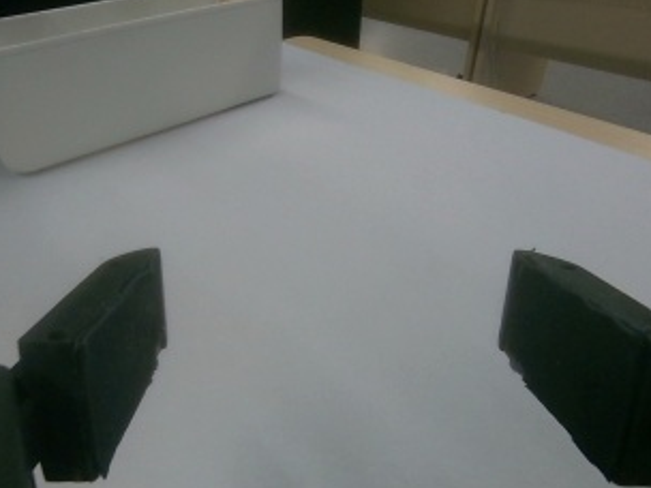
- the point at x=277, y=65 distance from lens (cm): 44.1
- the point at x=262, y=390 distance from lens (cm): 20.2
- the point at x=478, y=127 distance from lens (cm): 40.7
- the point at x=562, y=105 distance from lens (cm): 215.3
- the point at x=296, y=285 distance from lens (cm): 25.4
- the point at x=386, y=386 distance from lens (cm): 20.5
